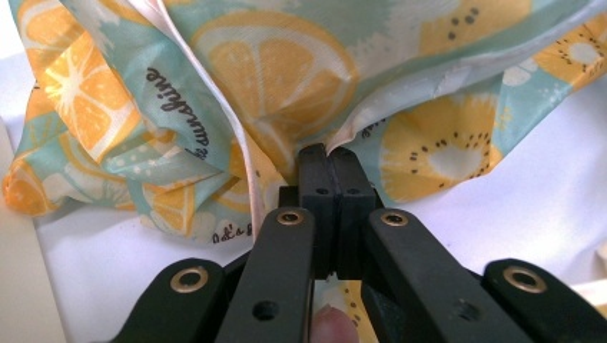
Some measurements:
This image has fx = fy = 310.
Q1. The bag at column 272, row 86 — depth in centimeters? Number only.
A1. 8.9

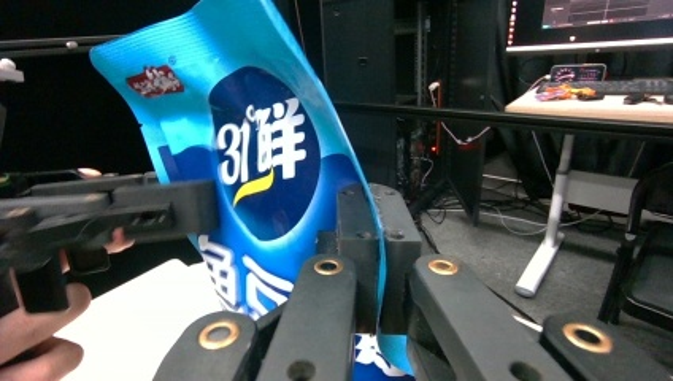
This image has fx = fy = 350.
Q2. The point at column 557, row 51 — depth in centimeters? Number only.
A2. 127.1

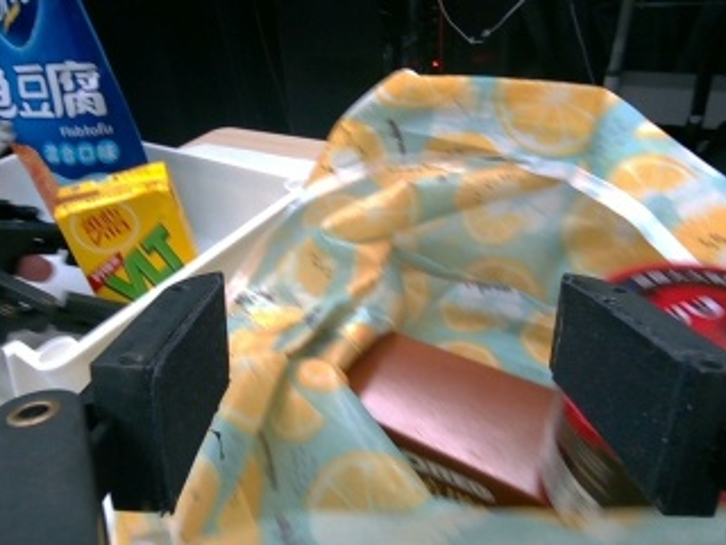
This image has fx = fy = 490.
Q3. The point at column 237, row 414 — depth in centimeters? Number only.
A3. 17.8

